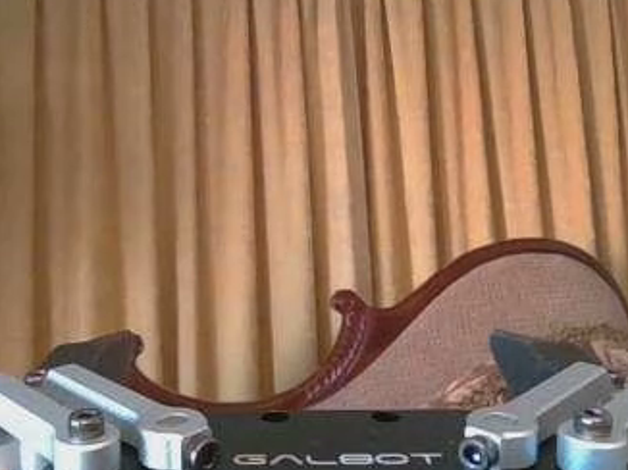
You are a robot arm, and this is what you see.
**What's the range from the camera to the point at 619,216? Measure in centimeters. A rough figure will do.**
About 280 centimeters from the camera.

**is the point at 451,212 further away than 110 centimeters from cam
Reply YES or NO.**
YES

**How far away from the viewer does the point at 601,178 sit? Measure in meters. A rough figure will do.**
2.77 meters, roughly.

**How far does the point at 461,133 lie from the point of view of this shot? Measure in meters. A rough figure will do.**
The point at 461,133 sits about 2.68 meters away.

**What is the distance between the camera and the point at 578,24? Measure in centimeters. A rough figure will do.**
Roughly 278 centimeters from the viewpoint.

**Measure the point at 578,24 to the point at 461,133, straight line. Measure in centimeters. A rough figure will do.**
63 centimeters

